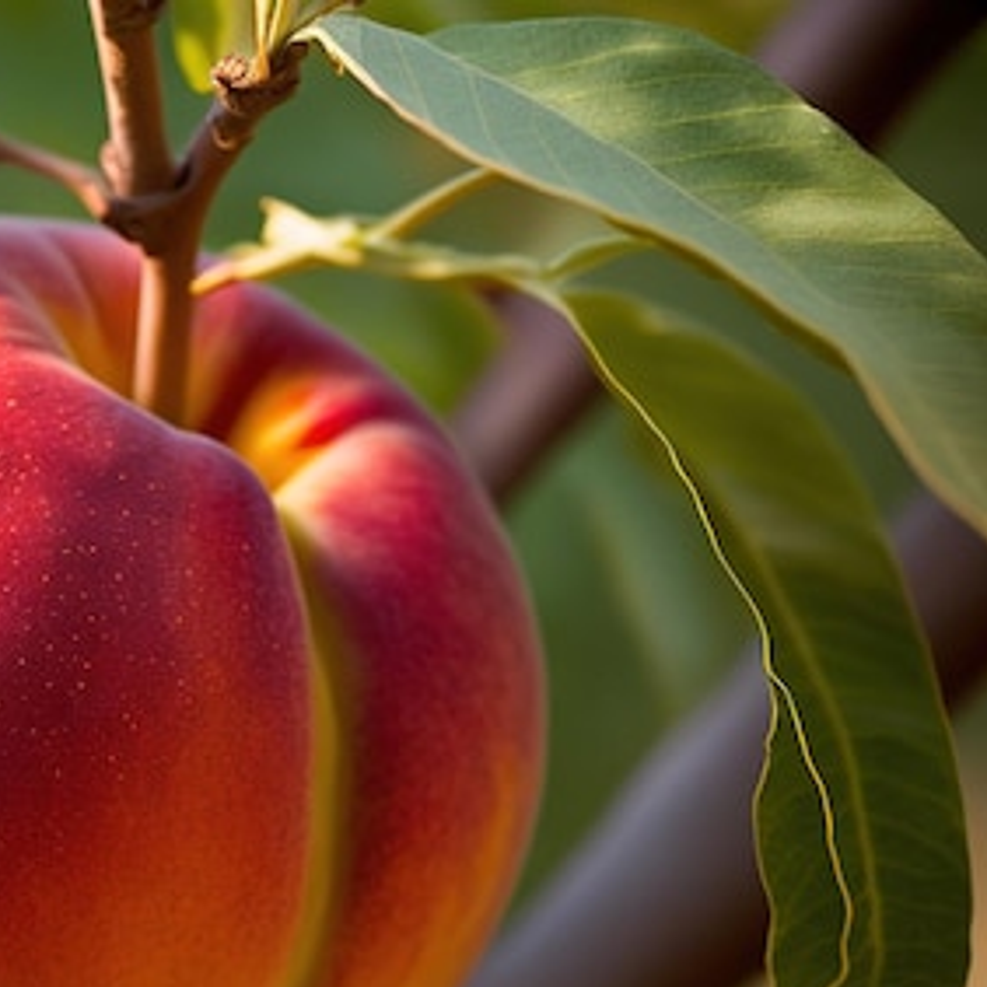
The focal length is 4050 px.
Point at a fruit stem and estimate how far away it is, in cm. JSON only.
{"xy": [173, 187], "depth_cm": 30.2}
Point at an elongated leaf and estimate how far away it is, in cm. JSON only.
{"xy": [820, 747], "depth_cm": 29.5}
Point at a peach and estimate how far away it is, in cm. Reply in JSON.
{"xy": [36, 712], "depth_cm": 28.3}
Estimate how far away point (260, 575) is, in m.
0.293
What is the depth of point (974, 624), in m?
0.383
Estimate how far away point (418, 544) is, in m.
0.308
